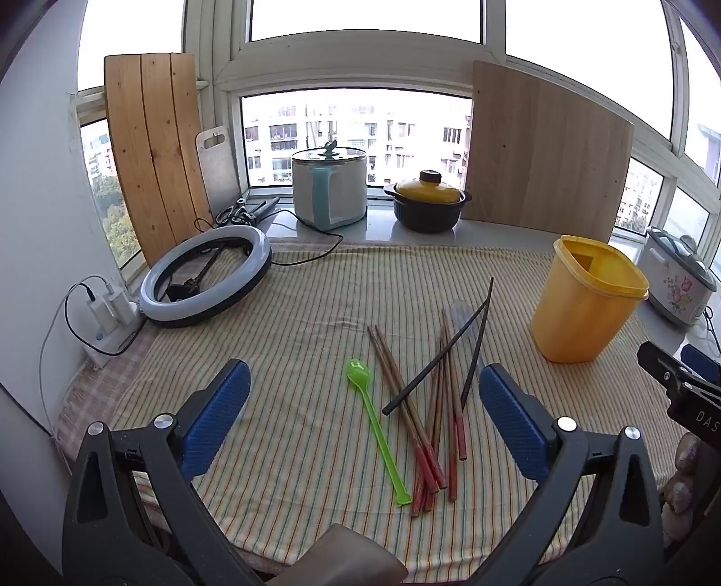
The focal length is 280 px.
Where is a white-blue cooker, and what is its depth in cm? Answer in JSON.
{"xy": [329, 189], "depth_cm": 49.6}
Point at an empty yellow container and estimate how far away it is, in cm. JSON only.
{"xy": [585, 302], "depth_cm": 23.2}
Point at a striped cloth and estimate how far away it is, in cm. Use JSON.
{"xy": [293, 361], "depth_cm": 31.0}
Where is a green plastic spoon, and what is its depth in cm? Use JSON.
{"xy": [376, 424], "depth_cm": 25.0}
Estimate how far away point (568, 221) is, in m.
0.620
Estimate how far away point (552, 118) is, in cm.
47.5
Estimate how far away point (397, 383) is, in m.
0.285
